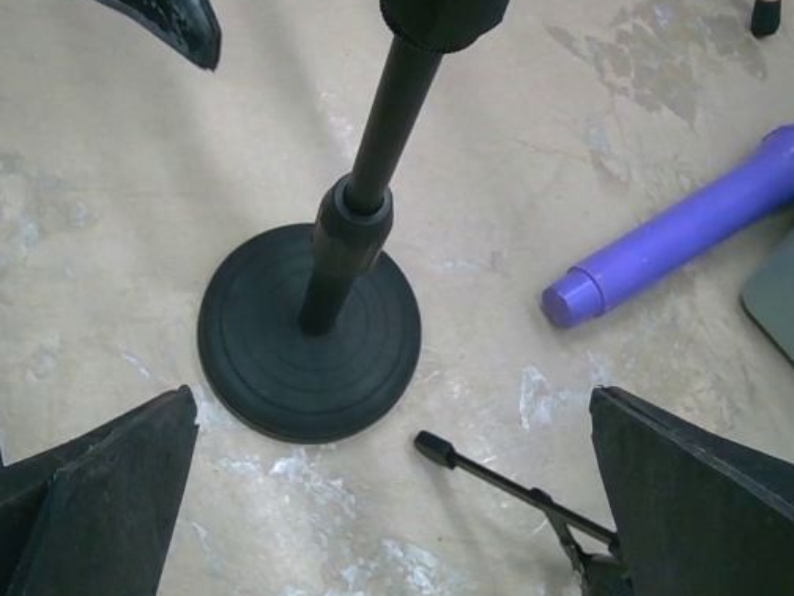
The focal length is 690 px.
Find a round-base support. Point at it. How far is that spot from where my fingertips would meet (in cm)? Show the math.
Where the fingertips would meet: pixel (392, 407), depth ~ 14.6 cm
Round-base support: pixel (304, 387), depth ~ 31.9 cm
Forward = object depth - fingertip depth = 31.9 - 14.6 = 17.3 cm
Right of the fingertips ~ -4.3 cm
Down from the fingertips ~ 3.3 cm
Distance = sqrt(forward**2 + right**2 + down**2) = sqrt(17.3**2 + (-4.3)**2 + 3.3**2) = 18.1 cm
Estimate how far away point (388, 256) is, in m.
0.362
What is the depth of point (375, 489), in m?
0.322
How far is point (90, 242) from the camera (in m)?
0.337
